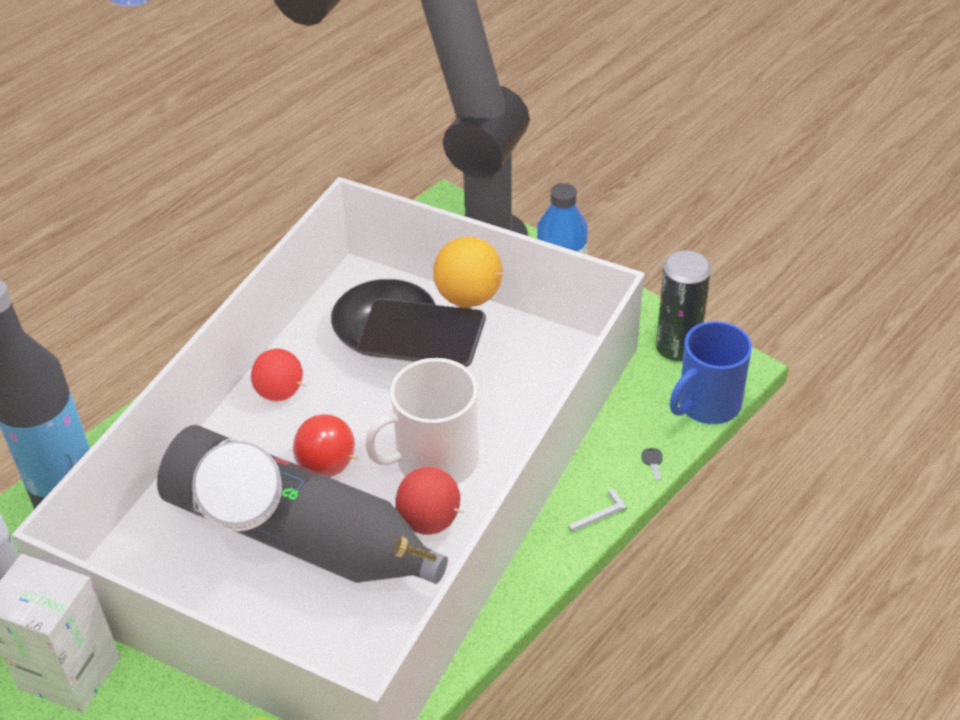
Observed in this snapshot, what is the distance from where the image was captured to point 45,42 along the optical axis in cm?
326.6

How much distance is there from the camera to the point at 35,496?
1.433 m

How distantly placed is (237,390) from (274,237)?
121.5cm

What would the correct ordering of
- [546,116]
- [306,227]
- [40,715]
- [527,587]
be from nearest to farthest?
[40,715], [527,587], [306,227], [546,116]

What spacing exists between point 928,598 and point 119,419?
133.0 cm

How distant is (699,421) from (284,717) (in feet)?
1.855

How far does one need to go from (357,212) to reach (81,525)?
0.523 meters

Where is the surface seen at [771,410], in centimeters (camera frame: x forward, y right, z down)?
(240.3, 51.3, 8.9)

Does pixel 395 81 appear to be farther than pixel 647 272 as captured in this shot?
Yes

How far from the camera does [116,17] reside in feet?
10.948

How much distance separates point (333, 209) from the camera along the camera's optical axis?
5.461 feet

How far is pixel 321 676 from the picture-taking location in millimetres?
1182

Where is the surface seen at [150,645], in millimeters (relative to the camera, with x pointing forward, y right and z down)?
(1318, -318, 276)

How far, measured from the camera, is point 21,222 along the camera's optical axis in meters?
2.802

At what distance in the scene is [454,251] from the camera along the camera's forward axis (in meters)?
1.502

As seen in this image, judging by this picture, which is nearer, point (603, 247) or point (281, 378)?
point (281, 378)

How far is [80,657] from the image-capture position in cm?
126.2
